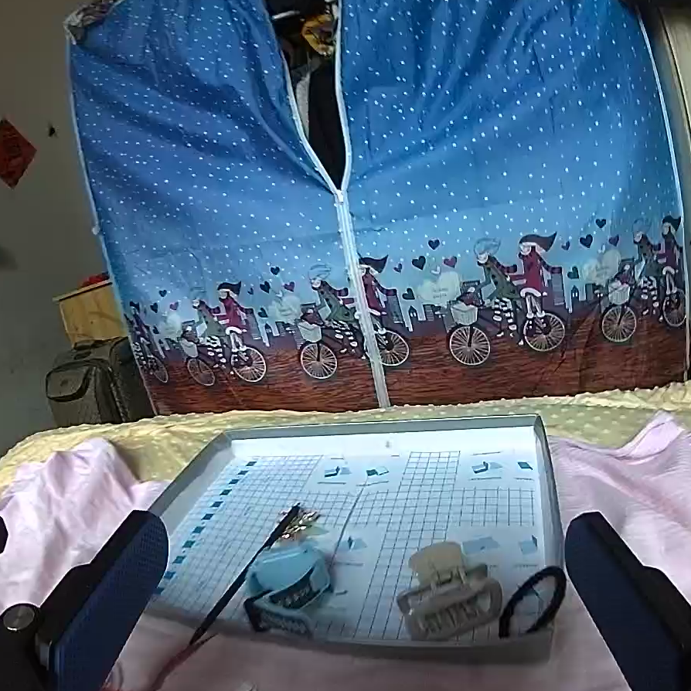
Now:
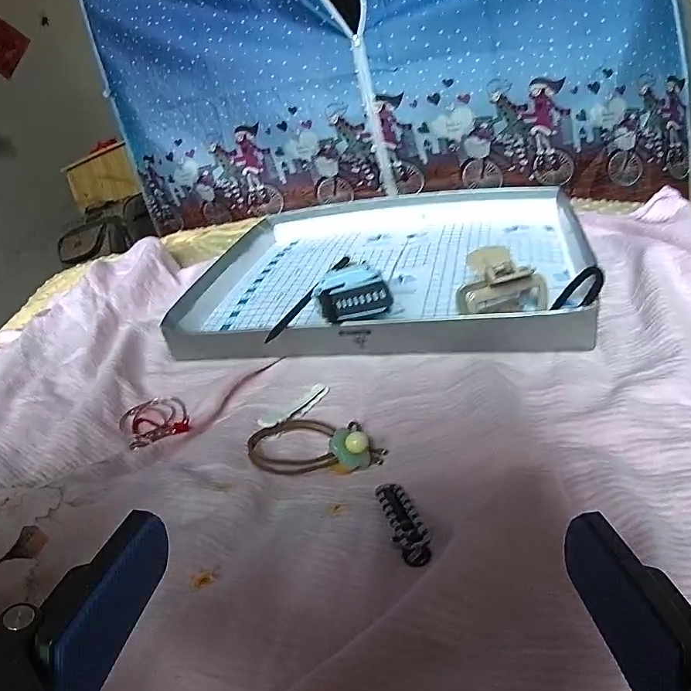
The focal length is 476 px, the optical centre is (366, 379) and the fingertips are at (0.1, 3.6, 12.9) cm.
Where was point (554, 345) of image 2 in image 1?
[501, 659]
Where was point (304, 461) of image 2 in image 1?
out of view
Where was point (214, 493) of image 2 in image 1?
out of view
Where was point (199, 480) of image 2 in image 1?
out of view
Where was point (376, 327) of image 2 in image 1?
[311, 628]
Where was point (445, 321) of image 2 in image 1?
[381, 640]
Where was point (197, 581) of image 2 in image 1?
out of view
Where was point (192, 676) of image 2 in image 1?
out of view
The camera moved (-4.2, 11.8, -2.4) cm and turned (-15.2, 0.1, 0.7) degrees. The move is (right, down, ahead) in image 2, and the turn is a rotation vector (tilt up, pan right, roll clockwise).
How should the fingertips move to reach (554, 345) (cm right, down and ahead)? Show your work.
In image 1: (501, 659)
Lens distortion: too large to triangulate
Depth by eye ≈ 28.9 cm
Right of the camera ≈ 12.1 cm
Down from the camera ≈ -2.2 cm
Offset = (right, down, depth) - fingertips = (12.1, -2.2, 28.9) - (0.1, 3.6, 12.9) = (12.0, -5.8, 16.0) cm
Between the fingers? no
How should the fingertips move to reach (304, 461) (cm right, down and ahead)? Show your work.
In image 1: out of view, so can't triangulate
Depth by eye ≈ 25.6 cm
Right of the camera = (x - centre x) · depth / focal length = (304 - 366) · 25.6 / 476 = -3.3 cm
Down from the camera = (y - centre y) · depth / focal length = (461 - 379) · 25.6 / 476 = 4.4 cm
Offset = (right, down, depth) - fingertips = (-3.3, 4.4, 25.6) - (0.1, 3.6, 12.9) = (-3.4, 0.8, 12.7) cm
Between the fingers? no
